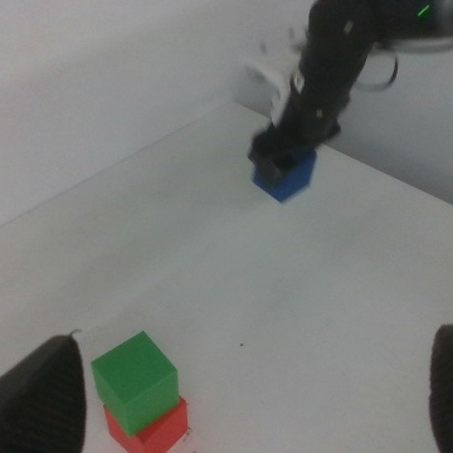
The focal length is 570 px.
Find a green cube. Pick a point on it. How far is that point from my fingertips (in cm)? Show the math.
Where the fingertips would meet: pixel (261, 366), depth ≈ 11.9 cm
Green cube: pixel (132, 370), depth ≈ 44.9 cm
Forward = object depth − fingertip depth = 44.9 − 11.9 = 33.0 cm
Right of the fingertips ≈ -9.1 cm
Down from the fingertips ≈ 8.3 cm
Straight-line distance = √(forward² + right² + down²) = √(33.0² + (-9.1)² + 8.3²) = 35.2 cm
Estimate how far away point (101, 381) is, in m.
0.451
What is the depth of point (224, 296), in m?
0.641
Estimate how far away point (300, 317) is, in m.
0.621
